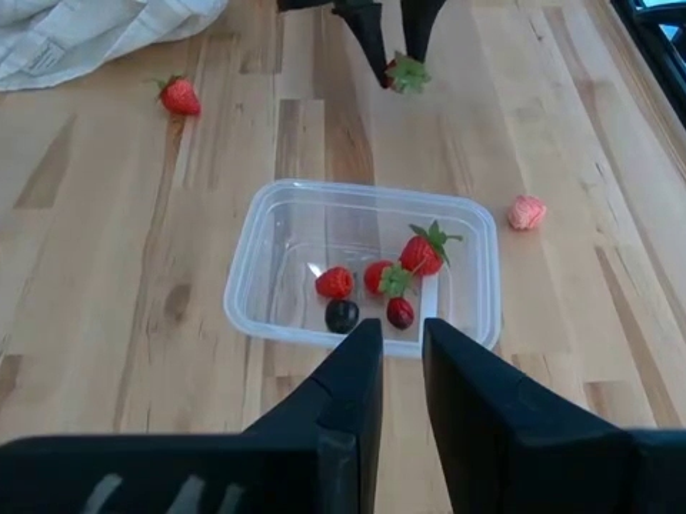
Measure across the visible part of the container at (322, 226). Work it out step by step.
Real size ≈ 18.7 cm
Edges: (235, 254), (499, 284)
Apparent size = √((499 - 235)² + (284 - 254)²) = 266 px
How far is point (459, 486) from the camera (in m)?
0.078
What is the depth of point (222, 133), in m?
0.429
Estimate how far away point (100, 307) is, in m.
0.332
